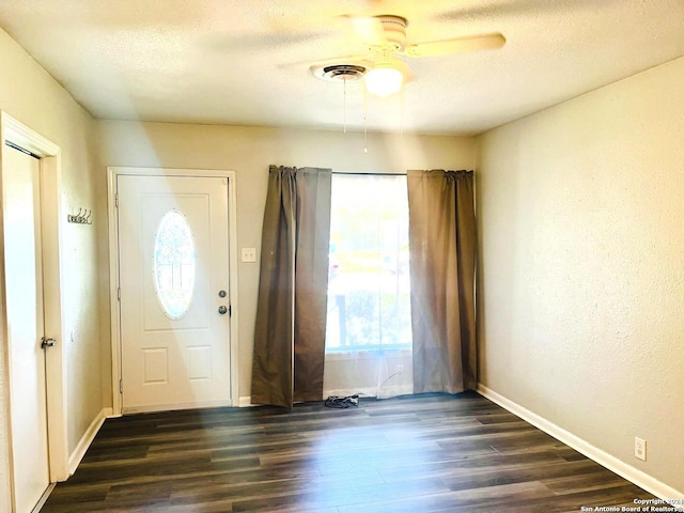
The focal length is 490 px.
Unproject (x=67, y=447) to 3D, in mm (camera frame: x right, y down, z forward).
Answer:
(-1678, 1168, 2990)

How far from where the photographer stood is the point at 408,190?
449 centimetres

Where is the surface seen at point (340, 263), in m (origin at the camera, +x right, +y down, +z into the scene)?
(-0.01, 0.06, 4.45)

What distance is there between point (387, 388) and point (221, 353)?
155 cm

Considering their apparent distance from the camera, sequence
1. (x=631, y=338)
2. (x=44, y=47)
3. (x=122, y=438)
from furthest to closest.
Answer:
(x=122, y=438) > (x=631, y=338) > (x=44, y=47)

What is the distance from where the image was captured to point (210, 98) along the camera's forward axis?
3354mm

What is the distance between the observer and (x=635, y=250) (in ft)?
9.48

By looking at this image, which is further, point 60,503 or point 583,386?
point 583,386

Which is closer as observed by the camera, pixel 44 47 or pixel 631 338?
pixel 44 47

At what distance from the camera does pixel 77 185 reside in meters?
3.39

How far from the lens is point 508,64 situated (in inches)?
108

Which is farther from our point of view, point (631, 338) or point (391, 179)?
point (391, 179)

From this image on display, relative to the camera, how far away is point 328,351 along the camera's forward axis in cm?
445

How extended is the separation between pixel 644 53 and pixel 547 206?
1284 millimetres

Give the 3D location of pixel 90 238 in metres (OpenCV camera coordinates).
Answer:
(-1.93, -0.13, 3.74)

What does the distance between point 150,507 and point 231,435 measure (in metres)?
1.00

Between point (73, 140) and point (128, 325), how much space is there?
1554 mm

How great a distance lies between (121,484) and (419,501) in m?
1.76

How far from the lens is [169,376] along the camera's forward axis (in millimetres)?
4152

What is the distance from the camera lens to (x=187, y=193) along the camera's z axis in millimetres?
4125

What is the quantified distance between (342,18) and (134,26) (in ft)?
3.12

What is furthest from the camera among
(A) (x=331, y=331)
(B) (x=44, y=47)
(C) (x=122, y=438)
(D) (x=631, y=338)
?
(A) (x=331, y=331)

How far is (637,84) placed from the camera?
9.41 ft
